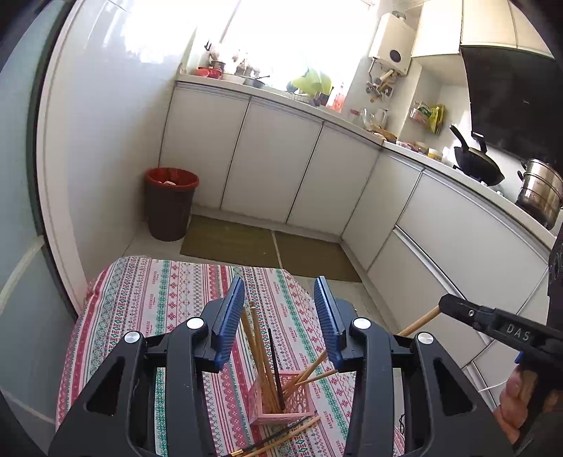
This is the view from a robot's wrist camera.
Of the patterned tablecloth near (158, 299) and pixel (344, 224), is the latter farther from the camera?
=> yes
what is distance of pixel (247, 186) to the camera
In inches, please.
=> 46.6 in
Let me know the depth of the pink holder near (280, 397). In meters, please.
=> 0.262 m
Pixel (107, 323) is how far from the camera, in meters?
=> 0.298 m
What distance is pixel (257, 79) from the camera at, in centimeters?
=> 119.6 cm
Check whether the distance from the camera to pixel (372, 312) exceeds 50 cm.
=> yes
